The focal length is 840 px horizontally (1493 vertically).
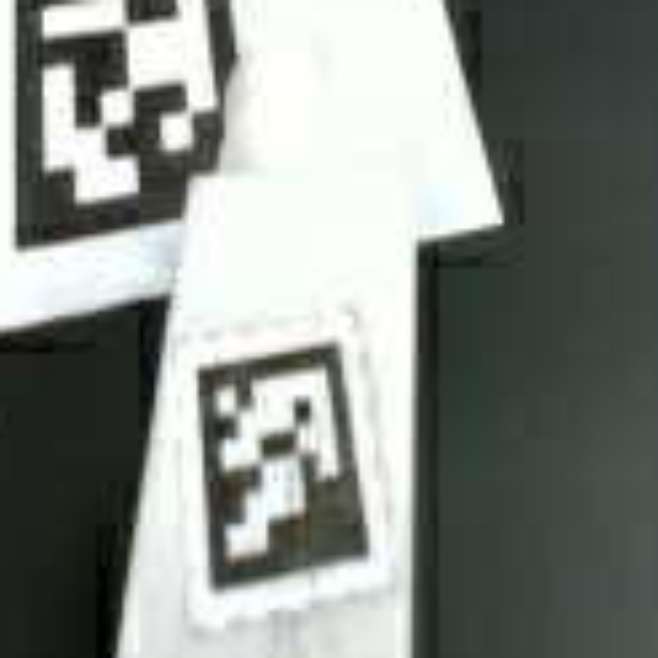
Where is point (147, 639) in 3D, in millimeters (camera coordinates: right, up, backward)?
(-21, -20, -97)

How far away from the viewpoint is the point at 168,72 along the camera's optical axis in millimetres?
188

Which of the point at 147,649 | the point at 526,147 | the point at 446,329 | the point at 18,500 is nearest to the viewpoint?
the point at 147,649

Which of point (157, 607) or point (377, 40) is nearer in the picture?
point (157, 607)

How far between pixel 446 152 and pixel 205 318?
8.3 centimetres

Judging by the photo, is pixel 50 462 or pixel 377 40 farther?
pixel 377 40

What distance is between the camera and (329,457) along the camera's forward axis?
0.109 m

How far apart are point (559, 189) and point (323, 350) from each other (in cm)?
8.5

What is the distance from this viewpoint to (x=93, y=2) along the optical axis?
7.69 inches

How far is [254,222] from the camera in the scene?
0.409 feet

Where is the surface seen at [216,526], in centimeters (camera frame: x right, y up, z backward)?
(-1.4, -1.4, -10.4)

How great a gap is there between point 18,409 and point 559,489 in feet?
0.321

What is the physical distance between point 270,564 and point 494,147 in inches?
4.02

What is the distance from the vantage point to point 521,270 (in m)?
0.173

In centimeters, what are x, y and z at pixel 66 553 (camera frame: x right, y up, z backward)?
(-4.4, -2.1, -14.1)

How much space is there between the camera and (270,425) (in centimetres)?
11.0

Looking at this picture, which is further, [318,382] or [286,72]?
[286,72]

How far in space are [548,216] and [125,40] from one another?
96 millimetres

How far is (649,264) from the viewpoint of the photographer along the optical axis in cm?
17.6

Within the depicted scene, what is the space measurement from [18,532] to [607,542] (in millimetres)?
102

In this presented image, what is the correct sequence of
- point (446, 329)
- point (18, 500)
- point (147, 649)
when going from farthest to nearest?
1. point (446, 329)
2. point (18, 500)
3. point (147, 649)

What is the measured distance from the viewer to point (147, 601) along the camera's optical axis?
0.325 ft

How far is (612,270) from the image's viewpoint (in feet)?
0.572
